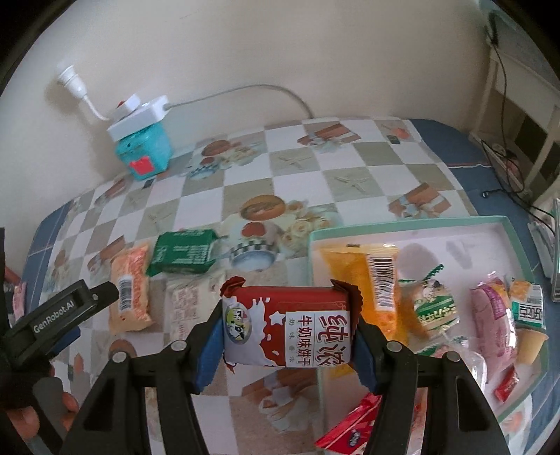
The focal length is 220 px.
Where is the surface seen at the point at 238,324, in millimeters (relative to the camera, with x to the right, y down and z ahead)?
(-21, 36, 94)

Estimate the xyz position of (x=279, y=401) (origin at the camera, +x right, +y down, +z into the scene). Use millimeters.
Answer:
(-4, 128, 145)

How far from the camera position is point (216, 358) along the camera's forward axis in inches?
3.32

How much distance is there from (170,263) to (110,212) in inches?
9.19

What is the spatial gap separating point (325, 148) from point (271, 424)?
0.348 m

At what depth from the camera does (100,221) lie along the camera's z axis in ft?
0.934

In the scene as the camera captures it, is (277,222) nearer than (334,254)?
No

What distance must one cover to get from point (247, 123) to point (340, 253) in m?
0.312

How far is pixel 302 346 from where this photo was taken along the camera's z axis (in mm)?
90

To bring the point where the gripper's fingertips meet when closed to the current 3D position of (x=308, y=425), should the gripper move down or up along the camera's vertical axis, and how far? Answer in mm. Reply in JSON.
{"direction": "down", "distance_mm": 110}

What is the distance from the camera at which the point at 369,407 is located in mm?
101

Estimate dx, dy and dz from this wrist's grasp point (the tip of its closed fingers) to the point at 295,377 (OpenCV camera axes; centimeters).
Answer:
(0.8, 7.1, 2.6)

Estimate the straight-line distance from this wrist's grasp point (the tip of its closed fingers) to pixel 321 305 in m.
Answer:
0.042

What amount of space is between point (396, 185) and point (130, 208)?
40.3cm

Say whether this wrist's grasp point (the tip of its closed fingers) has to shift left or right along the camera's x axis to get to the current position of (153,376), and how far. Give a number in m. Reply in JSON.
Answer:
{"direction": "left", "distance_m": 0.050}

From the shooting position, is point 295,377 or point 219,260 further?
point 219,260

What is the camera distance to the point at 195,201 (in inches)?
10.61

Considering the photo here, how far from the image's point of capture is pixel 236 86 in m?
0.282

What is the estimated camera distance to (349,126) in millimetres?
323

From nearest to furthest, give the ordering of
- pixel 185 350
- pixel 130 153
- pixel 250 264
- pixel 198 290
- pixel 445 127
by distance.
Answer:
pixel 185 350
pixel 198 290
pixel 250 264
pixel 130 153
pixel 445 127

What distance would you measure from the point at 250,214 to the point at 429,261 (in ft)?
0.682

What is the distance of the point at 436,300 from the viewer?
0.148 metres

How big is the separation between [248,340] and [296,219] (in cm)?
16.3

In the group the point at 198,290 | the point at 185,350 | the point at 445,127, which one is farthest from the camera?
the point at 445,127

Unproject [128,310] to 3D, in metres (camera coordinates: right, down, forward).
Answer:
(-0.152, 0.062, 0.164)

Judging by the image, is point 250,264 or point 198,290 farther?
point 250,264

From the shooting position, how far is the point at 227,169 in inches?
11.66
